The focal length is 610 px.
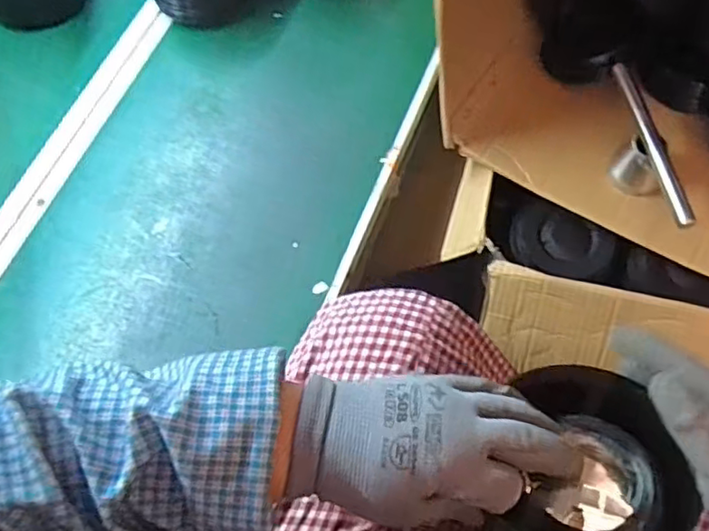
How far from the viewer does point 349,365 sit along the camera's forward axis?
0.50m

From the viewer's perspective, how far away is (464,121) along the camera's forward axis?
677 millimetres

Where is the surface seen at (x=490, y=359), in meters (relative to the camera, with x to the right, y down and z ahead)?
(0.128, 0.088, 0.556)

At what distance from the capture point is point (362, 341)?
20.05 inches

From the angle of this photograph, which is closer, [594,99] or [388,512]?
[388,512]

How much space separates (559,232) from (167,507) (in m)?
0.52

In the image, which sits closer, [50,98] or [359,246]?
[359,246]

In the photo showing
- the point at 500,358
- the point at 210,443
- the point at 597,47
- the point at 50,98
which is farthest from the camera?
the point at 50,98

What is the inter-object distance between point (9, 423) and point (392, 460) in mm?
179

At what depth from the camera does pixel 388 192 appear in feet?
2.23

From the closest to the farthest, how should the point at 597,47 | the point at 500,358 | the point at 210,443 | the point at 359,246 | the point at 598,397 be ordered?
the point at 210,443
the point at 598,397
the point at 500,358
the point at 359,246
the point at 597,47

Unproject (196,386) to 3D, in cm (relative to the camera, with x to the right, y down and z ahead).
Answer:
(-7.5, 5.9, 30.4)

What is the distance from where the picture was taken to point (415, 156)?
80.5 cm

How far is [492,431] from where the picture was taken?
0.30m

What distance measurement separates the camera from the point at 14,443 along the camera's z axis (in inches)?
11.62

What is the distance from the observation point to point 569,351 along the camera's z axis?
25.21 inches

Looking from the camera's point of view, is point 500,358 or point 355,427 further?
point 500,358

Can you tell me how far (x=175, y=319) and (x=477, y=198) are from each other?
349mm

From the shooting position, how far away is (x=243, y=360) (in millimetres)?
326

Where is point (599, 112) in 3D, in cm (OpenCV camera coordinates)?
(29.8, -18.6, 71.5)

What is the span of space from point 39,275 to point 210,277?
0.587ft

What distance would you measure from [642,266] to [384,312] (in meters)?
0.32

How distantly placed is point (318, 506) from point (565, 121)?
52.1 cm
